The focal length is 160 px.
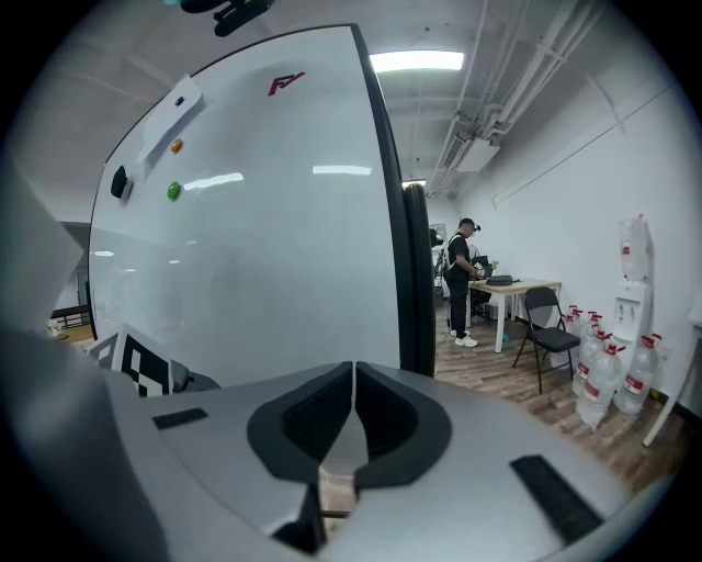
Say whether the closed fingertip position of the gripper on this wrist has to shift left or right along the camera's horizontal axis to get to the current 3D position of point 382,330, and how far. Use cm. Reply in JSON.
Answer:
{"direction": "right", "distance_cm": 3.7}

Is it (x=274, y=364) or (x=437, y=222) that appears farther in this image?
(x=437, y=222)

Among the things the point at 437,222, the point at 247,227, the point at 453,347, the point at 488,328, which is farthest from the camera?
the point at 437,222

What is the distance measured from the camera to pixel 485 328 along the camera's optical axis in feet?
7.524

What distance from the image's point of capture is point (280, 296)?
0.182m

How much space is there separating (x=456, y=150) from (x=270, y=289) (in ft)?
11.912

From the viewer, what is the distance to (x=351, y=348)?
185mm

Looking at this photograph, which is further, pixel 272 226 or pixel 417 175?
pixel 417 175

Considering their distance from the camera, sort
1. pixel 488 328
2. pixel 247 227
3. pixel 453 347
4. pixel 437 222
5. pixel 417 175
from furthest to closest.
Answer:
pixel 437 222 → pixel 417 175 → pixel 488 328 → pixel 453 347 → pixel 247 227

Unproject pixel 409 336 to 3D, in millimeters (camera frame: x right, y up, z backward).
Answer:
(61, -62, -181)

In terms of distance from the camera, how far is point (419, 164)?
316.5 centimetres

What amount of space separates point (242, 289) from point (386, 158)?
0.773ft

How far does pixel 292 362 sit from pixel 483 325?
3.252 metres

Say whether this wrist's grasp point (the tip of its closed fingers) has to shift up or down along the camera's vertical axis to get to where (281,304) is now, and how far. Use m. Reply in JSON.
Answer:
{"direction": "up", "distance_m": 0.027}

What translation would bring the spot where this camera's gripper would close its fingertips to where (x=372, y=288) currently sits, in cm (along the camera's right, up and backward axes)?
(2.5, 4.7, -7.4)

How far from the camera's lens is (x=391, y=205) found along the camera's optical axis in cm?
17.4

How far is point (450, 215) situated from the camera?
4.353m

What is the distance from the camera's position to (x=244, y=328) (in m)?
0.184

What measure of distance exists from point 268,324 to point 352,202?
0.571ft

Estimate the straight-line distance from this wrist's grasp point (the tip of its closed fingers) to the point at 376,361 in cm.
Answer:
9.4

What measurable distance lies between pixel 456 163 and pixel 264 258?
12.806 feet

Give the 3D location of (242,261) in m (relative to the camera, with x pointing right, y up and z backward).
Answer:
(-0.138, 0.025, -0.179)

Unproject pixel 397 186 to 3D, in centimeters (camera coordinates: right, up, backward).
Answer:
(4.7, 11.0, -17.1)

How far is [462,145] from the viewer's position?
199.6cm

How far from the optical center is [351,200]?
175 millimetres

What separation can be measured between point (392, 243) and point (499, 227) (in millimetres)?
3846
